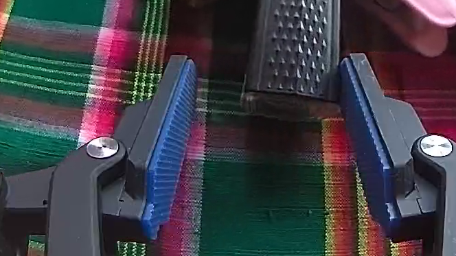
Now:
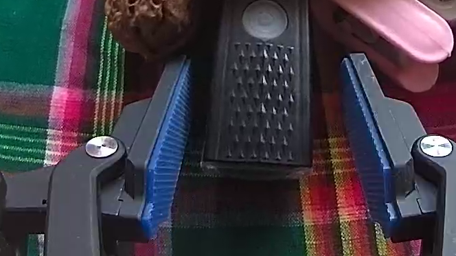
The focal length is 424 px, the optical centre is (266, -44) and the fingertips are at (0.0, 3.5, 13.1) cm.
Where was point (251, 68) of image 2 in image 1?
[290, 15]
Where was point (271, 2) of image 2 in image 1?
out of view
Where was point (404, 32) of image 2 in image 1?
out of view
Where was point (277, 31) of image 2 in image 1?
out of view
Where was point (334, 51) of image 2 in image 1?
[356, 18]
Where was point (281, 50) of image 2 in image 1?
[317, 2]
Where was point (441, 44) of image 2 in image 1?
[453, 13]
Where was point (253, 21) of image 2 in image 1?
out of view
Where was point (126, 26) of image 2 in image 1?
out of view
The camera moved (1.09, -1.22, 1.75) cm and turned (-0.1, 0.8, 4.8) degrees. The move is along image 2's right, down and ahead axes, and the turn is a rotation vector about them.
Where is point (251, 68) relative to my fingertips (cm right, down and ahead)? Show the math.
Match in image 1: (290, 15)
Lens distortion: small
Without the rotation = (290, 15) rotated by (0.1, -0.8, -4.8) degrees = (289, 12)
Shift in y = 12 - 68 = -56 px
Pixels from centre = 12 - (-44) = 56 px
Depth = (focal length * move down - pixels from centre * move ahead) / shift = (424 * (-1.22) - 56 * 1.75) / (-56) = (-517.28 - 98) / (-56) = -615.28 / (-56) = 11.0 cm
Right of the camera = (x - centre x) * depth / focal length = (251 - 266) * 11.0 / 424 = -0.4 cm
Down from the camera = (y - centre y) * depth / focal length = (68 - (-44)) * 11.0 / 424 = 2.9 cm
From the fingertips = (right, down, depth) - fingertips = (-0.4, 2.9, 11.0) - (0.0, 3.5, 13.1) = (-0.4, -0.6, -2.1) cm
Is that point where the fingertips would close? maybe
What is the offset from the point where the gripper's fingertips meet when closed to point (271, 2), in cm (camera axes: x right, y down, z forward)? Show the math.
Match in image 1: out of view, so can't triangulate
Estimated depth ~ 12.1 cm
Right of the camera = (x - centre x) * depth / focal length = (271 - 266) * 12.1 / 424 = 0.1 cm
Down from the camera = (y - centre y) * depth / focal length = (2 - (-44)) * 12.1 / 424 = 1.3 cm
From the fingertips = (right, down, depth) - fingertips = (0.1, 1.3, 12.1) - (0.0, 3.5, 13.1) = (0.1, -2.2, -1.0) cm
Is that point where the fingertips would close? no
